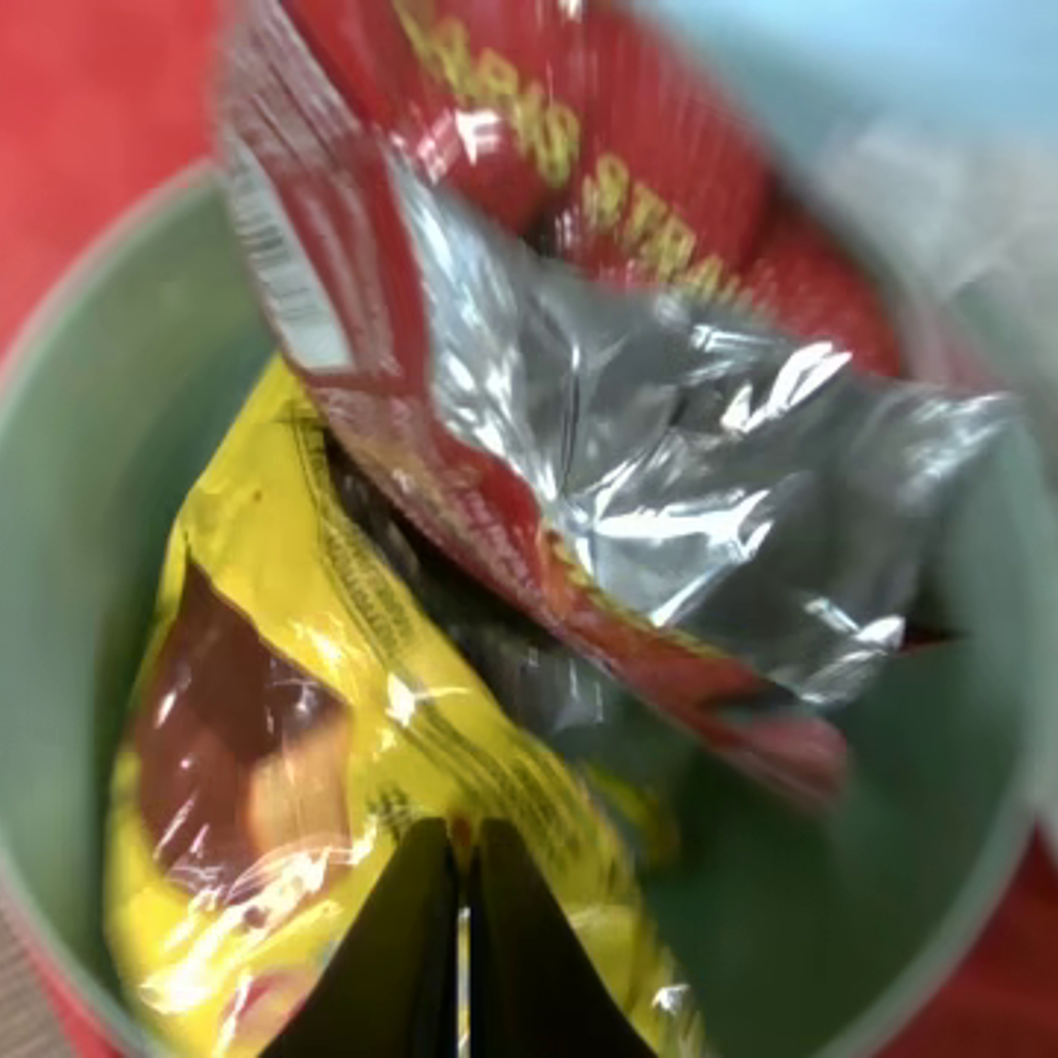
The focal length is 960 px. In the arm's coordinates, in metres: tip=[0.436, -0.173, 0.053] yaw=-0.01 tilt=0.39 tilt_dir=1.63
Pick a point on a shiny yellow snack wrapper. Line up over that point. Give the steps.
Shiny yellow snack wrapper: pixel (324, 733)
Going straight down, the gripper lands at: (475, 719)
Gap right in the image ≈ -0.015 m
Gap up in the image ≈ 0.012 m
Image right, in the arm's axes = (cos(yaw), sin(yaw)) = (cos(-0.01), sin(-0.01)) = (1.000, -0.010)
Image up, in the arm's axes = (-sin(yaw), cos(yaw)) = (0.010, 1.000)
Move = gap right * image right + gap up * image up = -0.015 * (1.000, -0.010) + 0.012 * (0.010, 1.000) = (-0.015, 0.012) m
Goal = tip + move = (0.436, -0.173) + (-0.015, 0.012) = (0.421, -0.161) m
Length of the move = sqrt((-0.015)^2 + 0.012^2) = 0.019 m
Already lined up (within 0.02 m)? 0.019 < 0.02, so yes
